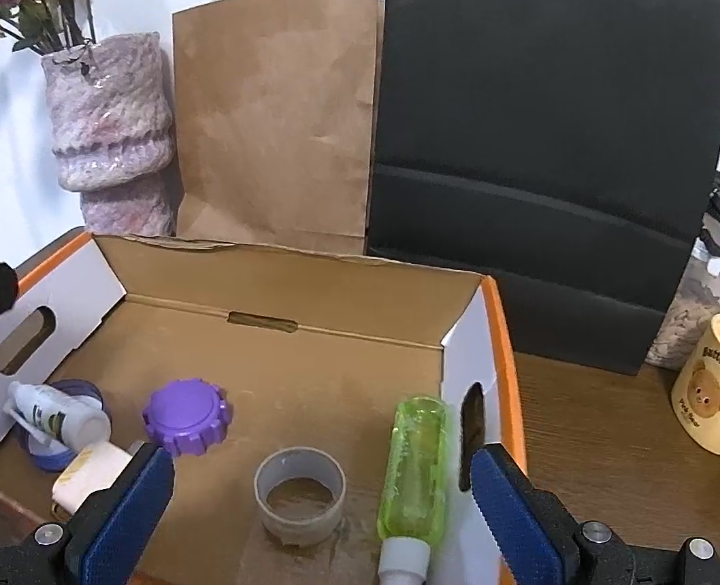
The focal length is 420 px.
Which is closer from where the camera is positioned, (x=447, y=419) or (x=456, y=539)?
(x=456, y=539)

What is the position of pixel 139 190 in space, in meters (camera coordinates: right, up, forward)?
(-0.217, 0.107, 0.369)

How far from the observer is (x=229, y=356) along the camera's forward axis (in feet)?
0.949

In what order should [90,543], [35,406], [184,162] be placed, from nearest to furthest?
[90,543] < [35,406] < [184,162]

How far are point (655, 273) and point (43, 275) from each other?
0.462m

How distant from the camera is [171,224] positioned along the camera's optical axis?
42.4cm

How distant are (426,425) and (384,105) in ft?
0.661

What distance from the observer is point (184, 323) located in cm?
31.6

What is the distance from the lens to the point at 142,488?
0.266 ft

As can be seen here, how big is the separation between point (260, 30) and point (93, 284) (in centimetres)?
25.5

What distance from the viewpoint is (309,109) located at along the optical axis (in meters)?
0.312

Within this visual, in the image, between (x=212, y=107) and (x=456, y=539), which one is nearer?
(x=456, y=539)

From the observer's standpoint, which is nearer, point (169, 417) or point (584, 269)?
point (169, 417)

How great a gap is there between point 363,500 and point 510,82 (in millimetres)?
265

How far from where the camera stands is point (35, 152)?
465mm

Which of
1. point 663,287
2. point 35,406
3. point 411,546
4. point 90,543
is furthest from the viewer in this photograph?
point 663,287

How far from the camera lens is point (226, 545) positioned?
0.171 m

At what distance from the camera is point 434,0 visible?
0.714 ft

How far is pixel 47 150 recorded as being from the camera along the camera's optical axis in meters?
0.459

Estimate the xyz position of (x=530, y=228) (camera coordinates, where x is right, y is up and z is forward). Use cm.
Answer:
(12.0, 4.7, 27.5)

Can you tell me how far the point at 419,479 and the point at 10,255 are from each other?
0.834 metres

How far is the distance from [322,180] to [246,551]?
10.78 inches

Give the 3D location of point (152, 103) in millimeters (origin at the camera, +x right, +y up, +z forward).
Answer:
(-191, 186, 334)
